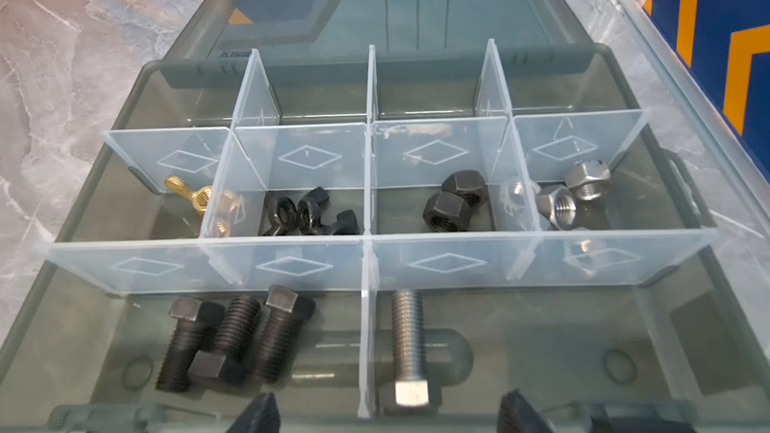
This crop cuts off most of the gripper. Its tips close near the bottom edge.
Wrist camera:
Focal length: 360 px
<question>Work out how much the end effector should move sideways and vertically to point at the silver nut @ [589, 179]. Give it in cm. No need to be exact. Digits only. Use signs: + is right and down.</question>
<answer>+11, -1</answer>
<question>Quick one: fingertip distance to the long bolt @ [197, 314]? Give it in cm. No need to be exact. Digits only.</question>
<answer>12</answer>
<question>Ignoring left-right and up-down, how far ahead of the fingers along the gripper's axis is the silver nut @ [589, 179]? Give it in cm. No need to be exact. Digits only.</question>
<answer>13</answer>
